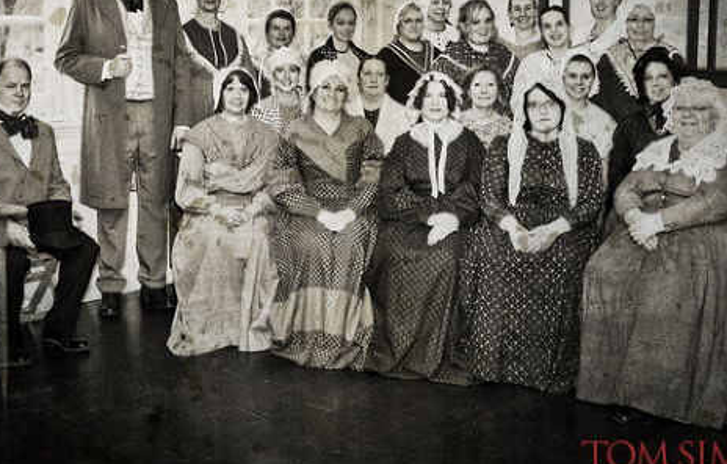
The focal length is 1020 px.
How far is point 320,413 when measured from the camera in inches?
155

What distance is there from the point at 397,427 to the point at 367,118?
1.94 meters

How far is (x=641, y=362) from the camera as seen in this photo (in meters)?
3.89

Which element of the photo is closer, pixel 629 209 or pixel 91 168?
pixel 629 209

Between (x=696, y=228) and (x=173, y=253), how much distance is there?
96.5 inches

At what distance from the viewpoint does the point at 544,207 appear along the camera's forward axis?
427cm

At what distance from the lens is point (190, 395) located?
410 centimetres

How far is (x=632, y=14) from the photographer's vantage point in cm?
540

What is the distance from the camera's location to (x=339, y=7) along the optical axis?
5.55 m

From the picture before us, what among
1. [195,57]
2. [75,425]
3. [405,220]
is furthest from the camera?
[195,57]

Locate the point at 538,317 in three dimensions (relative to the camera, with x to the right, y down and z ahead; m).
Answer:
(0.70, 0.34, 4.17)

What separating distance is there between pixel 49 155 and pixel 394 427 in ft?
7.08

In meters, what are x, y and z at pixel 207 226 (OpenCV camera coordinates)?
(-0.72, -0.03, 4.73)

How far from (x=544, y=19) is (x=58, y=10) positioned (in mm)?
2434

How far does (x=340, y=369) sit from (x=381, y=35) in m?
2.14

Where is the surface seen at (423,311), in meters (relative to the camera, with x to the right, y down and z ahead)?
(0.25, 0.33, 4.35)

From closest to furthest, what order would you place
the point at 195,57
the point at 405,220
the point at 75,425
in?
the point at 75,425, the point at 405,220, the point at 195,57

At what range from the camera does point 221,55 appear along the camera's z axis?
5.47 m

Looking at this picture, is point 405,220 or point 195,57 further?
point 195,57

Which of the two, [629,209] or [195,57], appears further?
[195,57]

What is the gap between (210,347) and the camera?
184 inches

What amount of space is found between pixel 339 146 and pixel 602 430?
69.5 inches

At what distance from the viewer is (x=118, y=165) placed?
5206 mm
